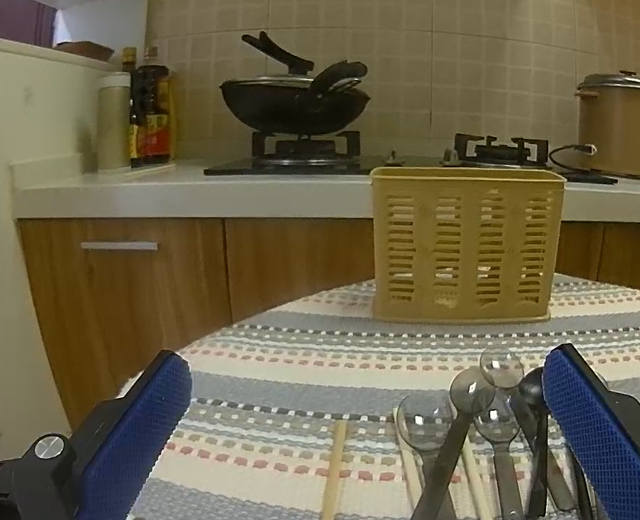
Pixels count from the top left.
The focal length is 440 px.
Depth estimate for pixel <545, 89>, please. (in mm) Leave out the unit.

1077

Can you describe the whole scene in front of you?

I'm facing a kitchen where a table covered with a striped, woven cloth holds a slotted plastic container and a group of spoons and sticks. Behind it is a white counter with wooden cabinets, a gas stove with a dark wok on it, and some bottles, all against a tiled wall.

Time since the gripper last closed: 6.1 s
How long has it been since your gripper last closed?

It has been 6.1 seconds since my gripper last closed.

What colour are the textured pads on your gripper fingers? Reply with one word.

Blue

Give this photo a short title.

Kitchen table with scattered utensils

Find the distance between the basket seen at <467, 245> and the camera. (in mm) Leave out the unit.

393

